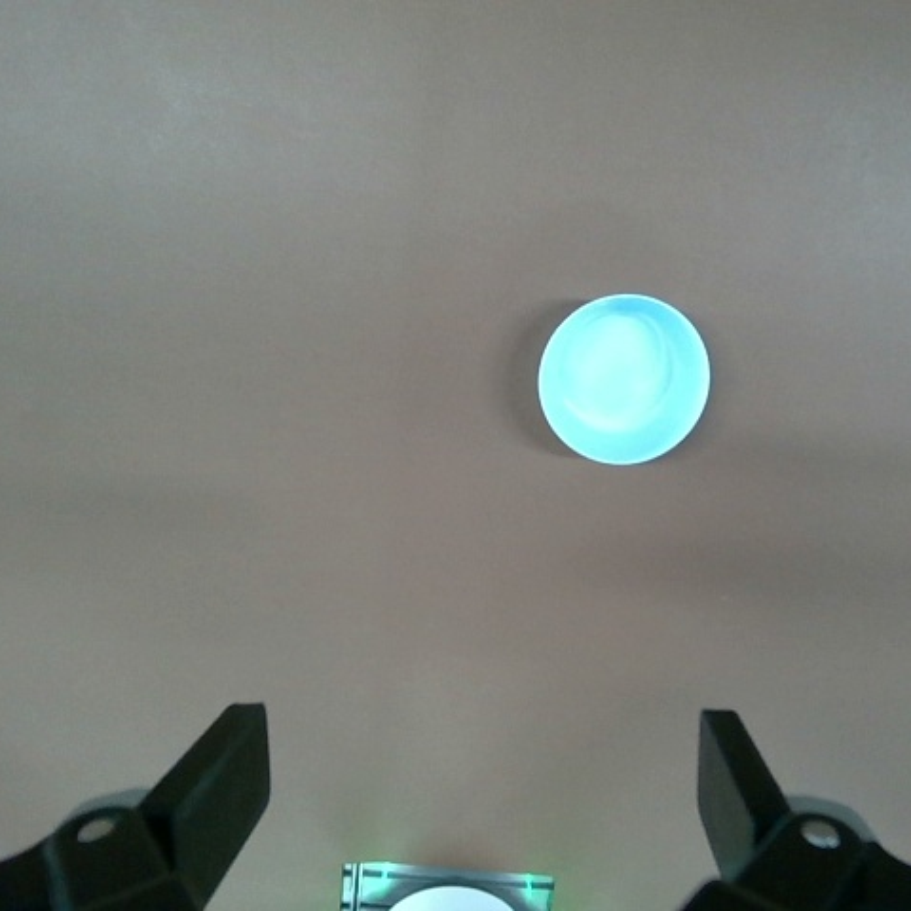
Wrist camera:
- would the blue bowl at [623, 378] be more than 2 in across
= yes
